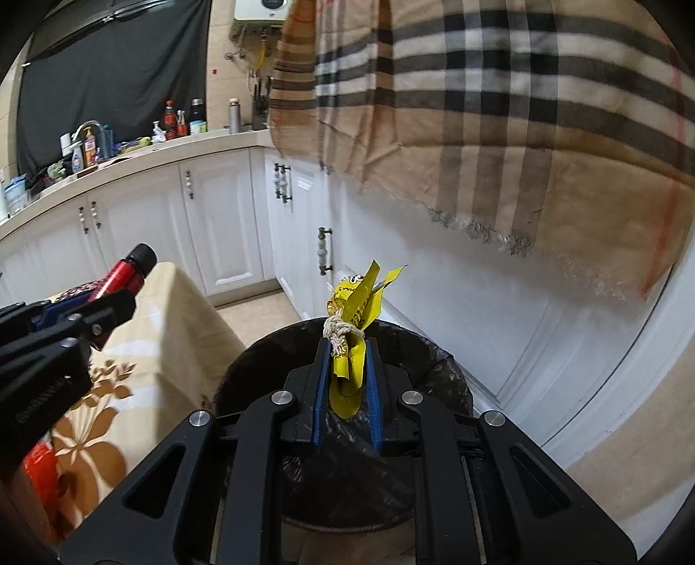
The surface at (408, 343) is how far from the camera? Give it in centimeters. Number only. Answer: 34.3
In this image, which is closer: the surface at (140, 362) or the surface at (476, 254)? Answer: surface at (140, 362)
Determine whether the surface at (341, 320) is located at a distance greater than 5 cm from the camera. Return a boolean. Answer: true
